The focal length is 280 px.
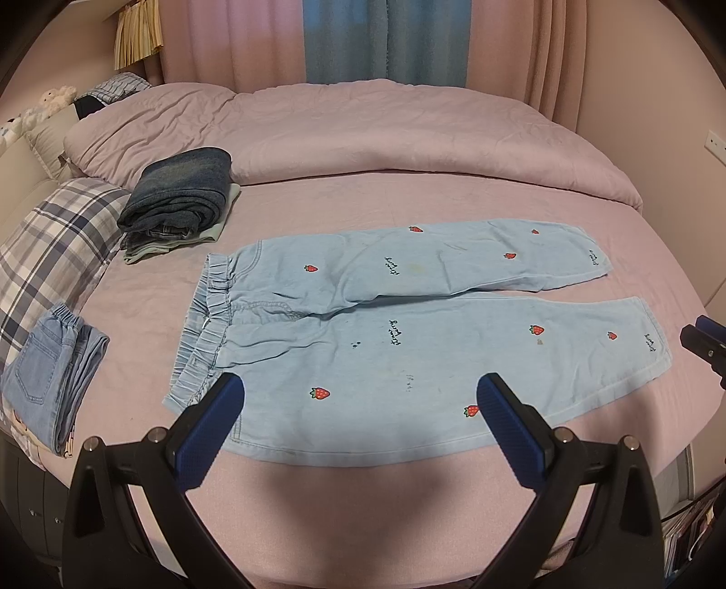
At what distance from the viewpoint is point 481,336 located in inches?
11.66

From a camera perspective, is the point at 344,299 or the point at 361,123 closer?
the point at 344,299

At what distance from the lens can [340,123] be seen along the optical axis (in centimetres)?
60.3

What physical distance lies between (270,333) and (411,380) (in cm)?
16.3

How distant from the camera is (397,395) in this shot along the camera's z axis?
256 millimetres

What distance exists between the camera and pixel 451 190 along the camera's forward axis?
0.514 m

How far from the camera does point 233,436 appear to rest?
0.225 meters

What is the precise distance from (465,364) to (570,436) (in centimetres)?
22.3

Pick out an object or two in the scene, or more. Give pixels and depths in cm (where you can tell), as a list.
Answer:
- plaid pillow (50, 254)
- rumpled pink duvet (363, 132): 53.7 cm

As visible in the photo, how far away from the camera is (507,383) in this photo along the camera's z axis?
257mm

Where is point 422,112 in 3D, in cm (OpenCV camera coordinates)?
(17.6, -55.1, 68.3)

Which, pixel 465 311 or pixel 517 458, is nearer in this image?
pixel 517 458

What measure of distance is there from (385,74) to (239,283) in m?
1.189

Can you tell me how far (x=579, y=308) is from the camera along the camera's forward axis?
0.315m

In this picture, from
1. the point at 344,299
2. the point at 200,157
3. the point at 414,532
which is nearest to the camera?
the point at 414,532

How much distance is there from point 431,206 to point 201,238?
0.420 m

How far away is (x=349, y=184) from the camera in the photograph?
53.7 centimetres

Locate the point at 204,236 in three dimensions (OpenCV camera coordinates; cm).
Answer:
(-28.1, -10.6, 42.6)
